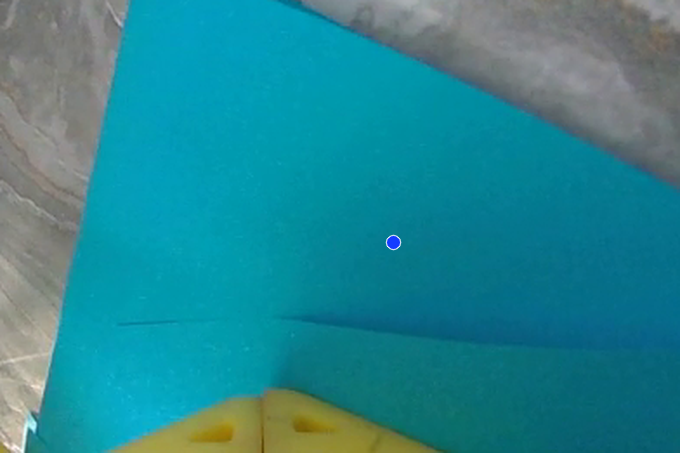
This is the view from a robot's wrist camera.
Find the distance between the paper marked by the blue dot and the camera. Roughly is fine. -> Roughly 8 cm.
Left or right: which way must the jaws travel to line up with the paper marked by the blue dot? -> I'm going with right.
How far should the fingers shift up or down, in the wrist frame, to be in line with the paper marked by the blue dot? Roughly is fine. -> Approximately 3 cm up.
